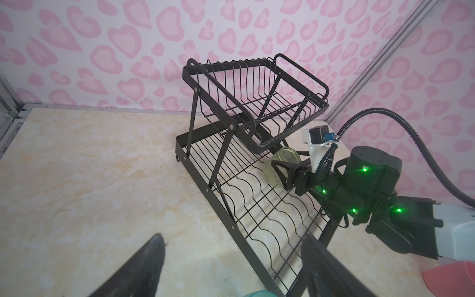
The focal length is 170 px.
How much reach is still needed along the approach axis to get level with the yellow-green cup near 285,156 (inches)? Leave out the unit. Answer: 12.9
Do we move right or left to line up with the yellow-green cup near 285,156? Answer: right
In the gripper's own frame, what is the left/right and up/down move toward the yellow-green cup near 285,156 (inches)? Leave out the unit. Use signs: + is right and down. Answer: [5.6, 5.2]
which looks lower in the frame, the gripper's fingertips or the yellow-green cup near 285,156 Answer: the gripper's fingertips
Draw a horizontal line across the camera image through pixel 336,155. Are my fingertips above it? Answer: no
